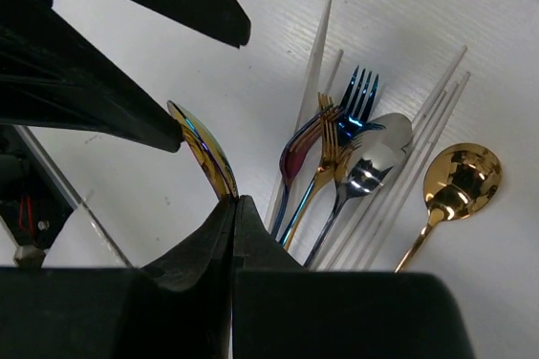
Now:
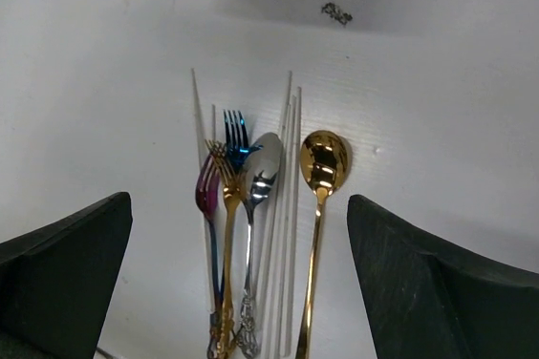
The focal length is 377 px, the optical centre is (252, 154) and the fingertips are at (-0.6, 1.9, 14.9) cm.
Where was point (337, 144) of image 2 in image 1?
[496, 176]
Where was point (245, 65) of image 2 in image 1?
[405, 14]
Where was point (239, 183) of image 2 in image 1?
[339, 159]
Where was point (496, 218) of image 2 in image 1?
out of view
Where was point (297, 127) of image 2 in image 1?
[442, 123]
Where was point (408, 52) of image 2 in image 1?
out of view
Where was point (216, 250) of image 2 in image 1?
[281, 220]
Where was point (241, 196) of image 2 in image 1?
[336, 174]
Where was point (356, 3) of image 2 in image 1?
out of view
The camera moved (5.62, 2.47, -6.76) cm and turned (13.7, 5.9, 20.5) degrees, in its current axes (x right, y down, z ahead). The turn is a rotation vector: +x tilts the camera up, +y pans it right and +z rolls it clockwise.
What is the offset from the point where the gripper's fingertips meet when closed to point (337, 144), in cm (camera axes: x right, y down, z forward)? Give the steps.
In image 1: (496, 176)
Lens distortion: small
Corrected for the turn = (496, 176) rotated by (-13.7, -5.9, -20.5) degrees = (456, 185)
Shift in x = 456 - 337 = 119 px
Pixels from centre = 456 - 252 = 204 px
Depth = (focal length · move right - pixels from centre · move ahead) / shift = (377 · 5.62 - 204 · (-6.76)) / 119 = (2118.74 - (-1379.04)) / 119 = 3497.78 / 119 = 29.4 cm
Right of the camera = (x - centre x) · depth / focal length = (337 - 252) · 29.4 / 377 = 6.6 cm
Down from the camera = (y - centre y) · depth / focal length = (144 - 154) · 29.4 / 377 = -0.8 cm
From the fingertips = (right, down, depth) - fingertips = (6.6, -0.8, 29.4) - (-0.6, 1.9, 14.9) = (7.2, -2.7, 14.5) cm
Between the fingers? no
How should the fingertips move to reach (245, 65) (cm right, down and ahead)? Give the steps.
In image 1: (405, 14)
Lens distortion: small
Corrected for the turn = (405, 14) rotated by (-13.7, -5.9, -20.5) degrees = (316, 78)
Shift in x = 316 - 245 = 71 px
Pixels from centre = 316 - 252 = 64 px
Depth = (focal length · move right - pixels from centre · move ahead) / shift = (377 · 5.62 - 64 · (-6.76)) / 71 = (2118.74 - (-432.64)) / 71 = 2551.38 / 71 = 35.9 cm
Right of the camera = (x - centre x) · depth / focal length = (245 - 252) · 35.9 / 377 = -0.7 cm
Down from the camera = (y - centre y) · depth / focal length = (65 - 154) · 35.9 / 377 = -8.5 cm
From the fingertips = (right, down, depth) - fingertips = (-0.7, -8.5, 35.9) - (-0.6, 1.9, 14.9) = (-0.1, -10.4, 21.0) cm
Between the fingers? no
